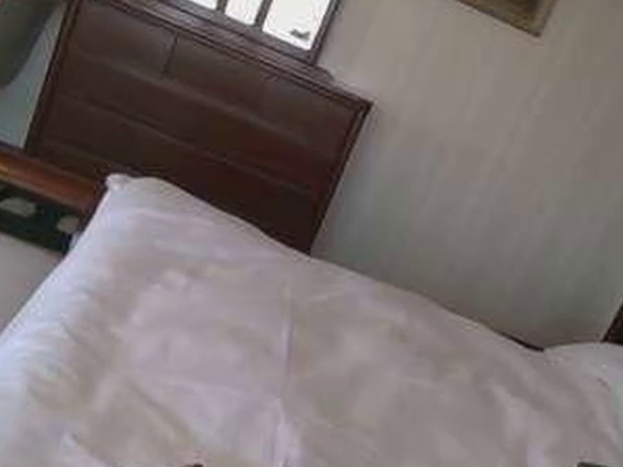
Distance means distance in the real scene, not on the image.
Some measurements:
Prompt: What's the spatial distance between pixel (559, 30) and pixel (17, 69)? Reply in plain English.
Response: A string stretched from pixel (559, 30) to pixel (17, 69) would measure 222.0 centimeters.

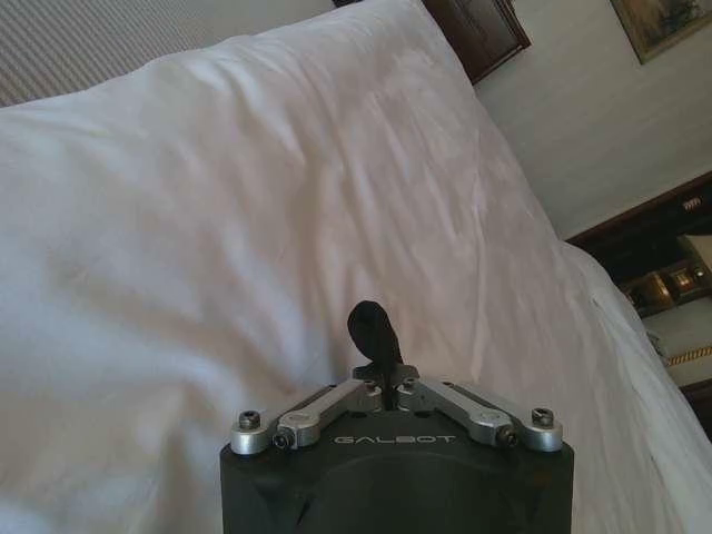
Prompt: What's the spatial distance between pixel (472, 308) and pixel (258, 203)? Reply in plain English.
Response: A string stretched from pixel (472, 308) to pixel (258, 203) would measure 24.6 centimeters.

